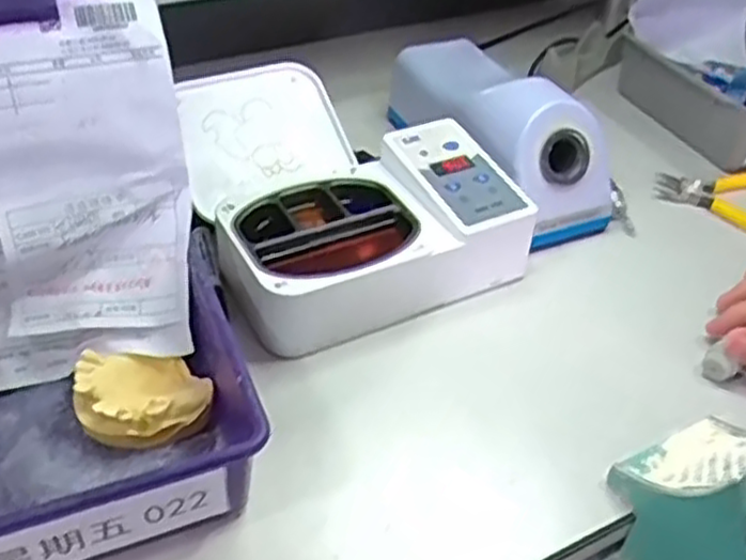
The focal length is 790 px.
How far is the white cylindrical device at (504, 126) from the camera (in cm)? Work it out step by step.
Edges: (404, 48), (606, 227)
Actual span ~ 21.5 cm
Apparent span = sqrt((606 - 404)**2 + (227 - 48)**2) = 270 px
Distance from the camera = focal length * actual span / apparent span = 790 * 21.5 / 270 = 62.9 cm
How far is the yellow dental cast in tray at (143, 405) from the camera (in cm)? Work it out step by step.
Edges: (72, 399), (213, 399)
Actual span ~ 7.7 cm
Apparent span = 213 - 72 = 141 px
Distance from the camera = focal length * actual span / apparent span = 790 * 7.7 / 141 = 43.1 cm
